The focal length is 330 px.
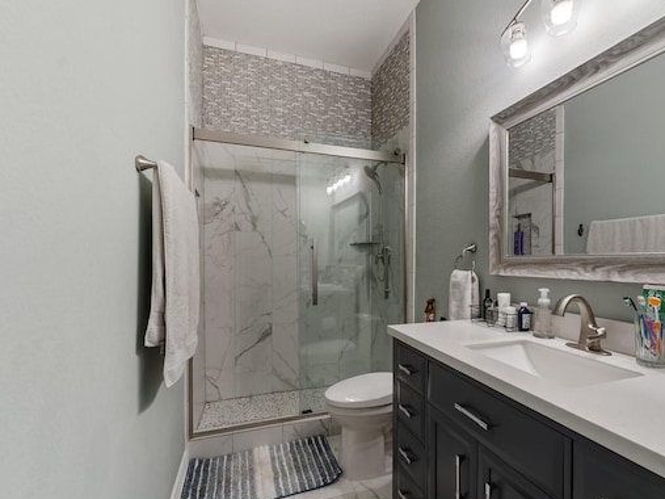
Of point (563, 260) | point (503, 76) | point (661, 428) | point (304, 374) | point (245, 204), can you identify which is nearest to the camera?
point (661, 428)

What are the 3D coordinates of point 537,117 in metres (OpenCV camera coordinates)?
(0.81, -0.52, 1.26)

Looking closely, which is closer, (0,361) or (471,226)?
(0,361)

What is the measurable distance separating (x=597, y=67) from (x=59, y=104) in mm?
1427

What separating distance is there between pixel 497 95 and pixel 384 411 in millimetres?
1616

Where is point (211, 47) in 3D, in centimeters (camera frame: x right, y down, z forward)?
(-87, -149, 265)

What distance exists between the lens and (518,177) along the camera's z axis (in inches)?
53.4

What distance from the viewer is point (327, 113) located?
2854 mm

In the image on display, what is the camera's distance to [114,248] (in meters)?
0.93

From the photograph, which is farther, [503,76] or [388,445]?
[388,445]

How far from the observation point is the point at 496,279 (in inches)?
57.8

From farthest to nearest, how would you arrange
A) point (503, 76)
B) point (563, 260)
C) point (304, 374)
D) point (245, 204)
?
point (245, 204), point (304, 374), point (503, 76), point (563, 260)

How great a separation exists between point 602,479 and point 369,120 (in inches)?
114

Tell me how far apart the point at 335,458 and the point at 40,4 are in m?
2.14

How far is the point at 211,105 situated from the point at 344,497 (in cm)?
267

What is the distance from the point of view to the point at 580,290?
107cm

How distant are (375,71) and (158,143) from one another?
6.98 ft

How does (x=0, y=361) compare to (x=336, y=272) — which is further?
(x=336, y=272)

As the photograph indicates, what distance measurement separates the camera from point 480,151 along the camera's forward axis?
5.18 feet

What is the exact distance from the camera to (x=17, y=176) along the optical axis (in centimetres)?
55

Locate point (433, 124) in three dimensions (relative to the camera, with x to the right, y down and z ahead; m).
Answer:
(0.62, -0.76, 2.00)

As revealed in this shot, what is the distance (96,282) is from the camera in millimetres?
803

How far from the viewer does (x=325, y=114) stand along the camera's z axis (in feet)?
9.36
